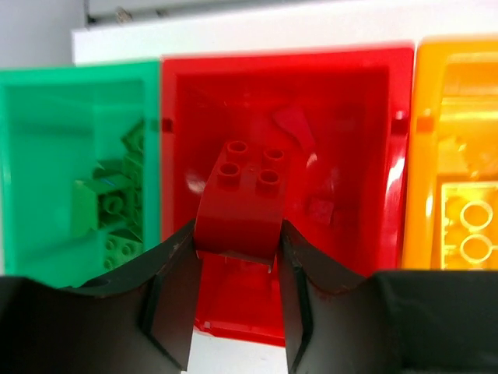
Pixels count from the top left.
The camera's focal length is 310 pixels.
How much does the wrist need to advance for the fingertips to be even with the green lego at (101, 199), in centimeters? 5.4
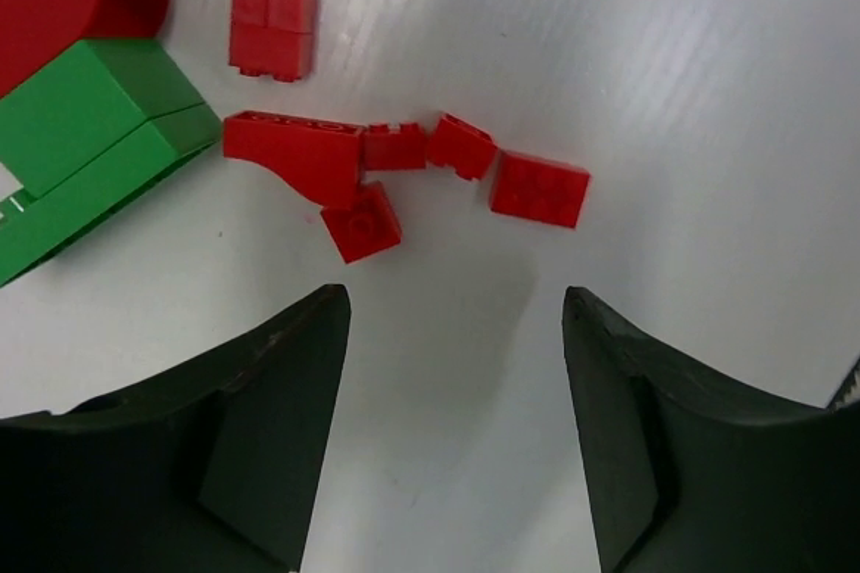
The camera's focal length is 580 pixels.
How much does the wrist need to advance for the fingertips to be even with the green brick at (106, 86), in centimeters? 1.3
